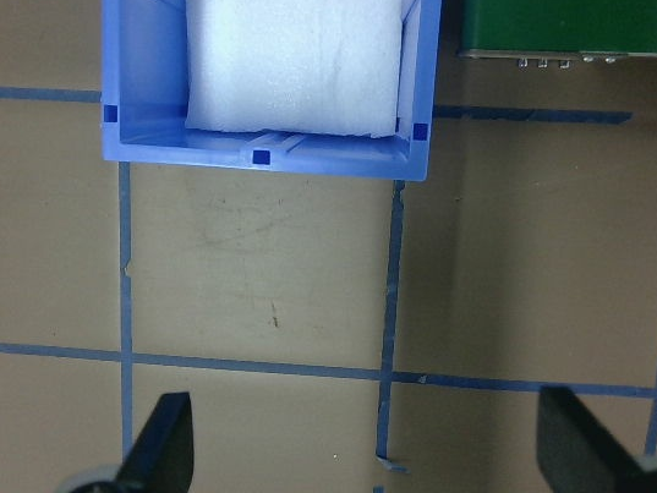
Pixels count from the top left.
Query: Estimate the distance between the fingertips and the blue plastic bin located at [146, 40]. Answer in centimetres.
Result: 30.0
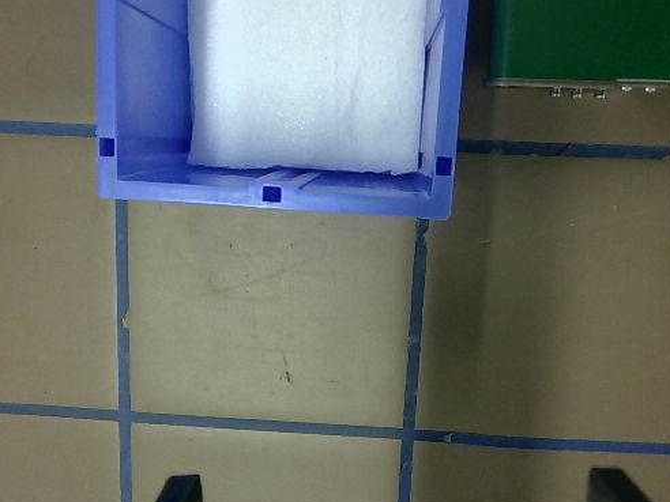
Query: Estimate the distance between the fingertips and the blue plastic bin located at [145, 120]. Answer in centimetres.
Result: 30.3
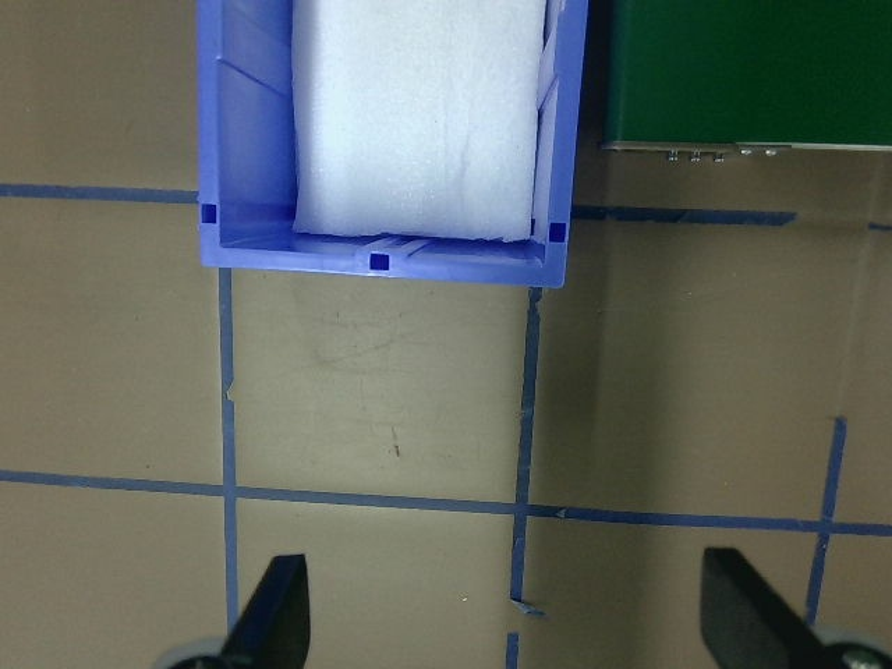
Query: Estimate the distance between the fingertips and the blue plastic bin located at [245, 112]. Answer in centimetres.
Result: 31.4
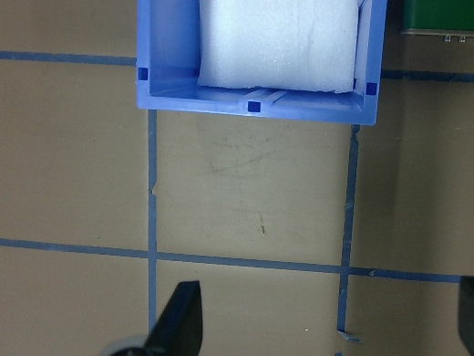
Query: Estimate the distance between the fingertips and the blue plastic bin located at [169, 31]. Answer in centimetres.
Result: 29.8
